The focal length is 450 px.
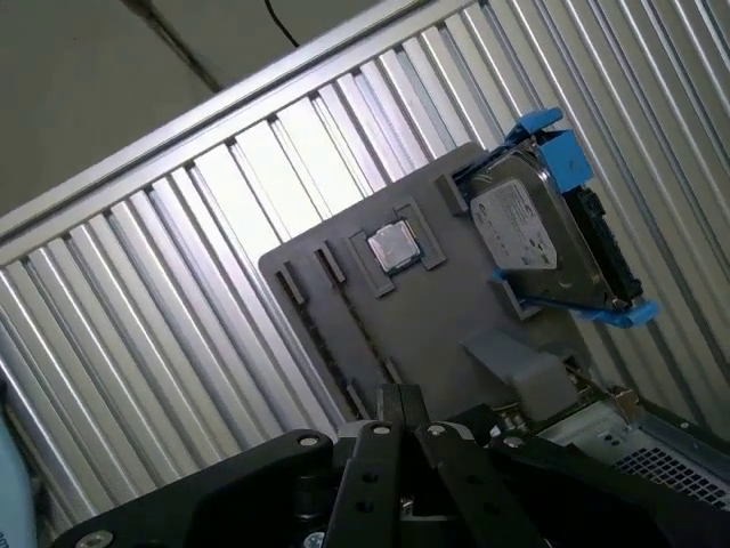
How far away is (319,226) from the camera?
364 millimetres

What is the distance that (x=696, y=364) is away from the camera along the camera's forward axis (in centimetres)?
38.4

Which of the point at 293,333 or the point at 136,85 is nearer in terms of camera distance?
the point at 293,333

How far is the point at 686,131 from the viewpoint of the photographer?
1.221 ft

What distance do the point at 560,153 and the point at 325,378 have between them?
24.4 centimetres

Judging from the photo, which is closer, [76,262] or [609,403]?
[609,403]

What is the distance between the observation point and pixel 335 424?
1.235 ft

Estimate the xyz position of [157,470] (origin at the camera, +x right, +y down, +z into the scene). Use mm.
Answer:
(-178, 164, 382)

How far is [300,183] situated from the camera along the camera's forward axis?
0.370 meters

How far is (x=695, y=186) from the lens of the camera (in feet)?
1.228

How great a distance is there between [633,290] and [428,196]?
0.587 feet

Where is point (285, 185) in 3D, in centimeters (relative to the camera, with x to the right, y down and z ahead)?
(-6.6, -7.7, 37.0)

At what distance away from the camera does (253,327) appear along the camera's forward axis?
0.377 meters

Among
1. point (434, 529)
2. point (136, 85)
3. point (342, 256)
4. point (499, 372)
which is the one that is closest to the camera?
point (434, 529)

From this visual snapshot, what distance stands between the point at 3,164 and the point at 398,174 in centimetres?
98.8

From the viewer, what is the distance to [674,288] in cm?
38.0

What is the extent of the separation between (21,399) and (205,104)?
292 millimetres

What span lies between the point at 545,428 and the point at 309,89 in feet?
1.130

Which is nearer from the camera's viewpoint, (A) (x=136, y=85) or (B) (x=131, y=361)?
(B) (x=131, y=361)

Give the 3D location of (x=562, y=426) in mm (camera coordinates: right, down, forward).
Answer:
(165, 123, 376)

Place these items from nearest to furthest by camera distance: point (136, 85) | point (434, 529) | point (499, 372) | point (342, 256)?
point (434, 529), point (499, 372), point (342, 256), point (136, 85)

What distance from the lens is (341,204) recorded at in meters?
0.371

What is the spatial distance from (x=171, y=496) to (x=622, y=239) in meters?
0.393
